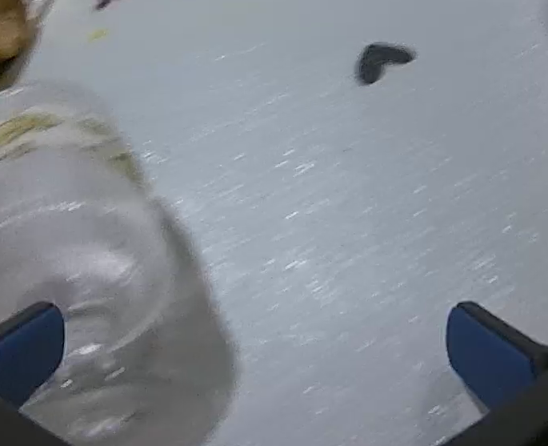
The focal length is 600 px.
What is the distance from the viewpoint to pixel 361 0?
26.6cm

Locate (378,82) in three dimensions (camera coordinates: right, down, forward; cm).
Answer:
(4.2, -5.5, 23.0)

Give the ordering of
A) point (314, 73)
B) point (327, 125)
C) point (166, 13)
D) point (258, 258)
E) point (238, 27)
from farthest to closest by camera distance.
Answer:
point (166, 13)
point (238, 27)
point (314, 73)
point (327, 125)
point (258, 258)

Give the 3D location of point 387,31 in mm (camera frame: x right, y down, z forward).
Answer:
(50, -82, 246)

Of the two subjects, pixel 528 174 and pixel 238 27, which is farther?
pixel 238 27

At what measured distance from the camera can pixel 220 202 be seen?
225mm

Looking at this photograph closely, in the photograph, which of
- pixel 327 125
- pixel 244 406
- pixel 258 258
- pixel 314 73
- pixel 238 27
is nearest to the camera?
pixel 244 406

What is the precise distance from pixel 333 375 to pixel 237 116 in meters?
0.13

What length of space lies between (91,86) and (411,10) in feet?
0.58

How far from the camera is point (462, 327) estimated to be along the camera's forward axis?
0.399 feet

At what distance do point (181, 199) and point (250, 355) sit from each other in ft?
0.26

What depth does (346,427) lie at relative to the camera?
0.16 metres

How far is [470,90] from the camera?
210 mm

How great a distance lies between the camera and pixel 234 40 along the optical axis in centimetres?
28.4

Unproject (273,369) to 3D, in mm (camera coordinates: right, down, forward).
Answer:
(0, 44, 177)

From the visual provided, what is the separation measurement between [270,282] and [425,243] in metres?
0.05

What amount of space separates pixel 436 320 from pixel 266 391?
5.4 cm

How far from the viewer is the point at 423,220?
0.612 ft

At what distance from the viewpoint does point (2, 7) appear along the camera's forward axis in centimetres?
36.3

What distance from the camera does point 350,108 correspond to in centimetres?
22.8

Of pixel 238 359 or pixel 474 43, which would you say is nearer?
pixel 238 359

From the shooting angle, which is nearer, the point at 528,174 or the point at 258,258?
the point at 528,174

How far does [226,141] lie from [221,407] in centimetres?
11.3
